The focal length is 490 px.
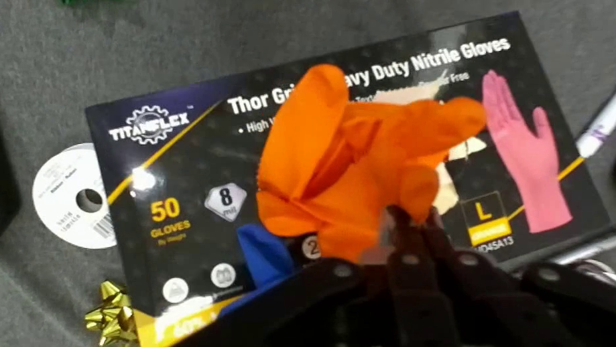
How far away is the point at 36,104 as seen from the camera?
375 millimetres

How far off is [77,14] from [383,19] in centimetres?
21.9

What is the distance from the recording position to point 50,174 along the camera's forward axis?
37.7cm

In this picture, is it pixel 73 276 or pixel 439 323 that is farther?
pixel 73 276

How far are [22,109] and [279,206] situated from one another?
0.280 metres

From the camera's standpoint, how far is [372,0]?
354 millimetres

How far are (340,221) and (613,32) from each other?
0.315 metres

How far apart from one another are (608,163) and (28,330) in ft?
1.705

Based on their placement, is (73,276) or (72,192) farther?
(73,276)

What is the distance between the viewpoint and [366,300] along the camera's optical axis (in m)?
0.119

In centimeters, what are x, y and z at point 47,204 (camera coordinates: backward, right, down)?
(-38.4, -20.1, 2.4)

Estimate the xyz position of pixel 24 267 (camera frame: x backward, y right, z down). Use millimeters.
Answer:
(-416, -237, 79)

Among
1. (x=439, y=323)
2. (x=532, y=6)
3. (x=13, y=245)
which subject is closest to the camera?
(x=439, y=323)

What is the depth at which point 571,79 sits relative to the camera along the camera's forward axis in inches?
14.79

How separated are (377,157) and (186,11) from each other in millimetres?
240

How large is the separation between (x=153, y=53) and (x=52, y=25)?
7.1cm

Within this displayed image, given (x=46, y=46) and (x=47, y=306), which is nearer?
(x=46, y=46)

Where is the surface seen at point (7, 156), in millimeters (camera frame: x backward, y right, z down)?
(-387, -231, -13)

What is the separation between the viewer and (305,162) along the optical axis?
18.4 centimetres

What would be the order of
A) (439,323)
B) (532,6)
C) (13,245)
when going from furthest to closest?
(13,245), (532,6), (439,323)

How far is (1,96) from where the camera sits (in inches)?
14.65

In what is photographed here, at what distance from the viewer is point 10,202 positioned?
15.08 inches

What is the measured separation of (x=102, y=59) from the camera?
0.366 m
